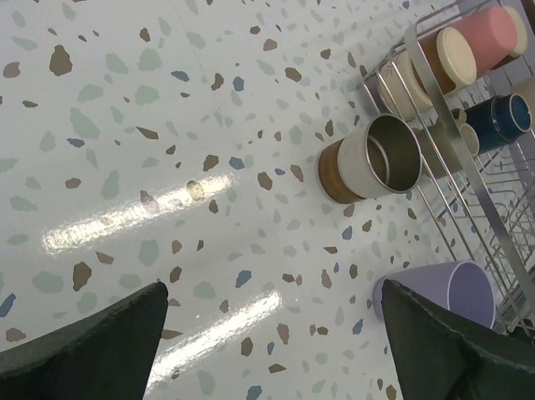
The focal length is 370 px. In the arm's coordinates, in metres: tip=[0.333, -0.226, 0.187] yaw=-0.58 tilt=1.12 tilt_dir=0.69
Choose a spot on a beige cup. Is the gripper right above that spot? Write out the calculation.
Beige cup: pixel (369, 167)
Where the gripper would land: (171, 292)
Gap right in the image: about 0.144 m
Gap up in the image: about 0.109 m
Image right, in the arm's axes = (cos(yaw), sin(yaw)) = (cos(-0.58), sin(-0.58)) = (0.836, -0.548)
Image up, in the arm's axes = (-sin(yaw), cos(yaw)) = (0.548, 0.836)
Move = gap right * image right + gap up * image up = 0.144 * (0.836, -0.548) + 0.109 * (0.548, 0.836) = (0.180, 0.012) m
New position = tip + move = (0.333, -0.226) + (0.180, 0.012) = (0.513, -0.214) m
Length of the move = sqrt(0.180^2 + 0.012^2) = 0.180 m
Lined up (within 0.02 m)? 0.180 >= 0.02, so no
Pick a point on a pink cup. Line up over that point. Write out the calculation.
Pink cup: pixel (489, 32)
Where the gripper would land: (171, 292)
Gap right in the image: about 0.285 m
Gap up in the image: about 0.276 m
Image right, in the arm's axes = (cos(yaw), sin(yaw)) = (cos(-0.58), sin(-0.58)) = (0.836, -0.548)
Image up, in the arm's axes = (-sin(yaw), cos(yaw)) = (0.548, 0.836)
Move = gap right * image right + gap up * image up = 0.285 * (0.836, -0.548) + 0.276 * (0.548, 0.836) = (0.390, 0.075) m
New position = tip + move = (0.333, -0.226) + (0.390, 0.075) = (0.723, -0.151) m
Length of the move = sqrt(0.390^2 + 0.075^2) = 0.397 m
Lined up to begin with (within 0.02 m)? 0.397 >= 0.02, so no
